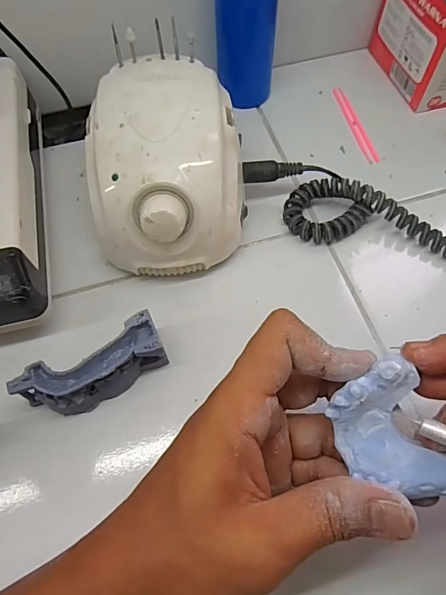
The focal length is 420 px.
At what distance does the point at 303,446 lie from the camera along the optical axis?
209mm

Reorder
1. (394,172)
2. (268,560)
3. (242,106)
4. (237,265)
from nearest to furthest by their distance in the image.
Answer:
(268,560)
(237,265)
(394,172)
(242,106)

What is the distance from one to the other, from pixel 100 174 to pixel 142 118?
0.045 metres

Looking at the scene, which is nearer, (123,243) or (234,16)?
(123,243)

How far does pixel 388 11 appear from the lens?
1.197 ft

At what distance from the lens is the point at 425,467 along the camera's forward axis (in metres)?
0.179

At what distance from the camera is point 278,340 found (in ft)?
0.598

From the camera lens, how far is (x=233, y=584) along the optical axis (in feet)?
0.519

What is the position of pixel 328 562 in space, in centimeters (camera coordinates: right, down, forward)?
(5.7, 14.2, 22.6)

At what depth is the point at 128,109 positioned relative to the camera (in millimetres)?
266

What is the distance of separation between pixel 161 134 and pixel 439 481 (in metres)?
0.236

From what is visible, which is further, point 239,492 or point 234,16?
point 234,16

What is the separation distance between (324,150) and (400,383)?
0.776ft

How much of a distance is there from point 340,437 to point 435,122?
0.311 meters

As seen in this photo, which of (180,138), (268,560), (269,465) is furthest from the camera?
(180,138)

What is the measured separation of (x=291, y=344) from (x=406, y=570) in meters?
0.144

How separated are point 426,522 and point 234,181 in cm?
23.0

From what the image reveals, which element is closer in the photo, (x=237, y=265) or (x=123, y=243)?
(x=123, y=243)

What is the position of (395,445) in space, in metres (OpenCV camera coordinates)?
(0.078, 0.067, 0.191)

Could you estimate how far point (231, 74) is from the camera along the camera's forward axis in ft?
1.176

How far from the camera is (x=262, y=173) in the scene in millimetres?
308

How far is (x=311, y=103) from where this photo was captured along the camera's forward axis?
384 millimetres

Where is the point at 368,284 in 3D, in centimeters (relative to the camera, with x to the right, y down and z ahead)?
(10.5, -0.9, 29.8)
